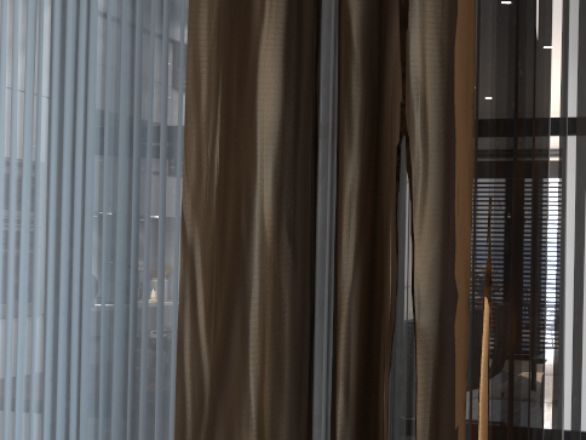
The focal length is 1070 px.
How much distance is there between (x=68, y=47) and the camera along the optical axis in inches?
70.9

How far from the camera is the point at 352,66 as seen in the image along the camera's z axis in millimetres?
1570

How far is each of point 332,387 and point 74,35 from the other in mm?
737

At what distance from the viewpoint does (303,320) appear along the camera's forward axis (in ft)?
5.09

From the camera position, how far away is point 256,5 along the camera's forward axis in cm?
155

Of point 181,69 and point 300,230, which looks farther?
point 181,69

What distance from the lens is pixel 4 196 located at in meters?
1.86

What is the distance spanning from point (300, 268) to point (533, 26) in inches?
19.0

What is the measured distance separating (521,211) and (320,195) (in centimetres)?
31

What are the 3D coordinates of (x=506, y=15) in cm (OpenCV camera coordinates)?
(31, -29, 153)

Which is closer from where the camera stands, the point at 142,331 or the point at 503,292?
the point at 503,292

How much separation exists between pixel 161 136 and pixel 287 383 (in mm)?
452

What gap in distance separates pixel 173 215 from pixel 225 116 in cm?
25

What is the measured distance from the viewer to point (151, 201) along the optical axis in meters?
1.73

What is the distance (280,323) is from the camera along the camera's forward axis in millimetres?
1547

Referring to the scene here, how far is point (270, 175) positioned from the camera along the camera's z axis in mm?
1540

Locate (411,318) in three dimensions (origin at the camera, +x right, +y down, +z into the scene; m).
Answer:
(0.17, 0.14, 1.55)

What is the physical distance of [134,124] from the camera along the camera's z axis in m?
1.75

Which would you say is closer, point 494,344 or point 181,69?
point 494,344

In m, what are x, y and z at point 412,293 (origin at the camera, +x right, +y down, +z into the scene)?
(0.17, 0.10, 1.49)

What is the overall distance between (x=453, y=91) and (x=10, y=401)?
91 centimetres
